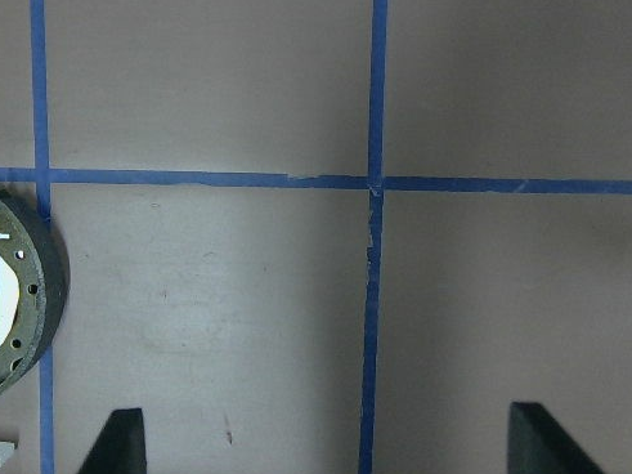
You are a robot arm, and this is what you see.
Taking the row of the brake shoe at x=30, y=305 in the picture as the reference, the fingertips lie below it.
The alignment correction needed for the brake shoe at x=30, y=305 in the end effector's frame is 185 mm to the left and 41 mm down.
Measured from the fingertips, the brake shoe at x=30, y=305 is 317 mm away.
